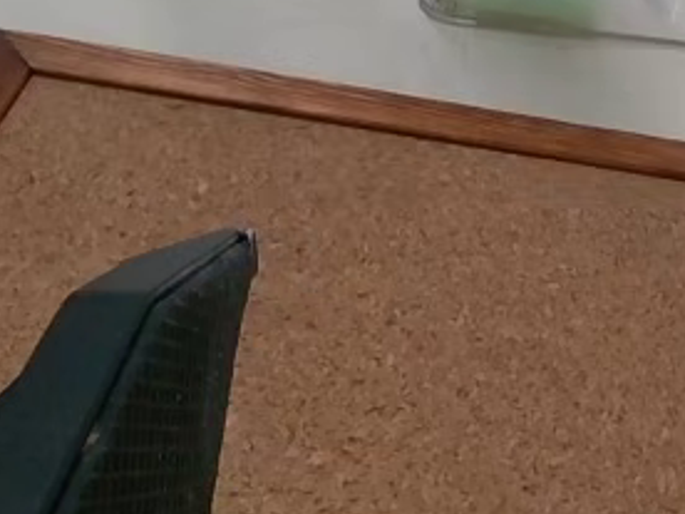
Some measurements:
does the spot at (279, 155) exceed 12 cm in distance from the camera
yep

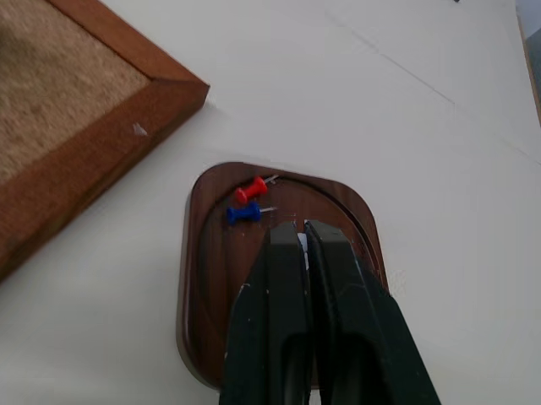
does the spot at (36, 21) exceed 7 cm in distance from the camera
yep

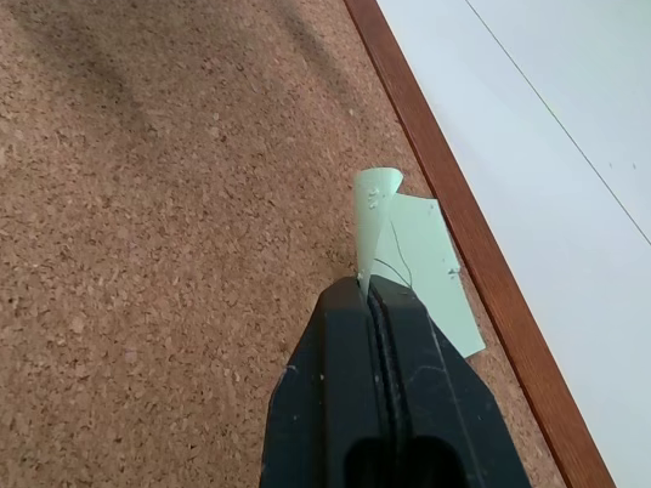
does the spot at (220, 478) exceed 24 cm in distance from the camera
nope

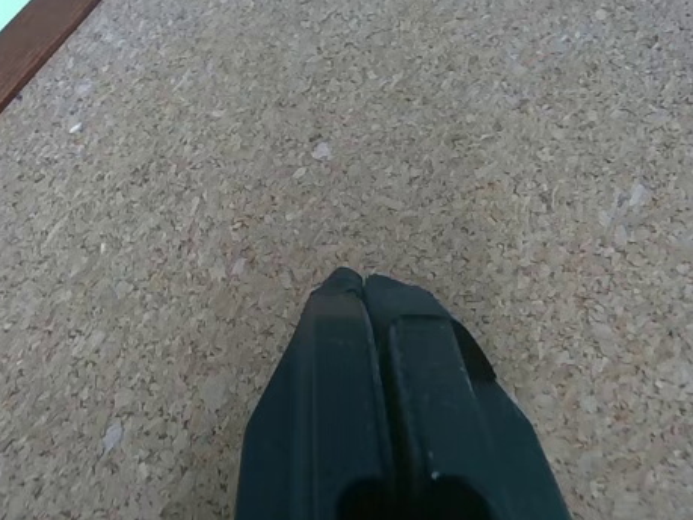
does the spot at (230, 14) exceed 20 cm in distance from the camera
nope

